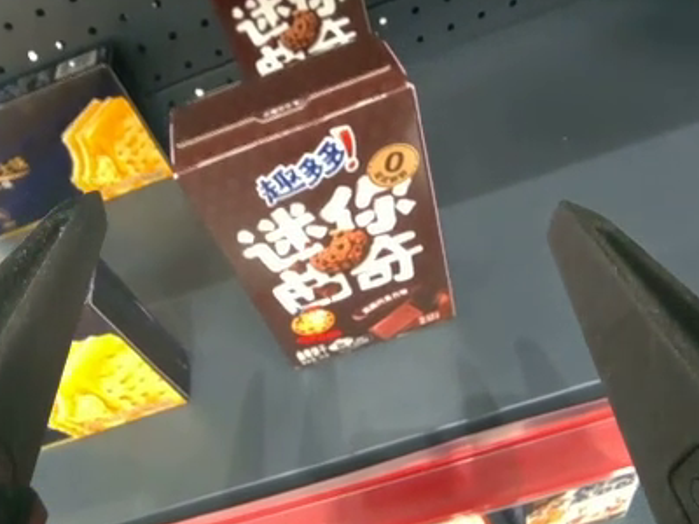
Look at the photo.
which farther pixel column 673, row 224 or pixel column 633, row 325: Pixel column 673, row 224.
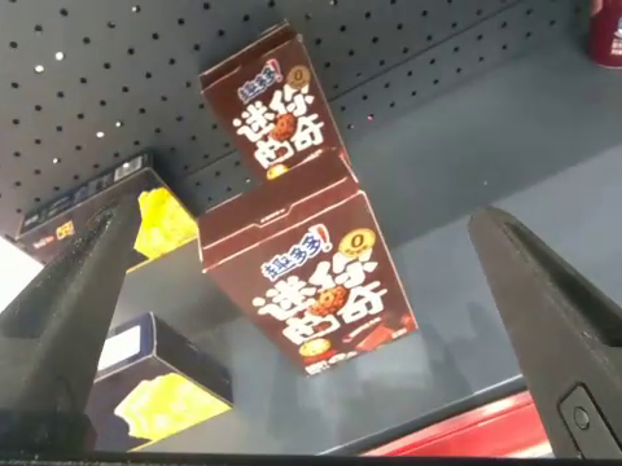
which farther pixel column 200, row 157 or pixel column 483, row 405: Pixel column 200, row 157.
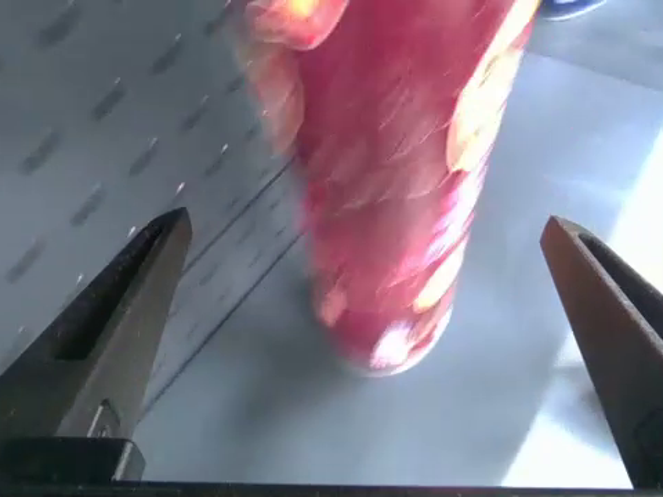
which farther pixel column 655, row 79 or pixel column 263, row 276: Pixel column 655, row 79.
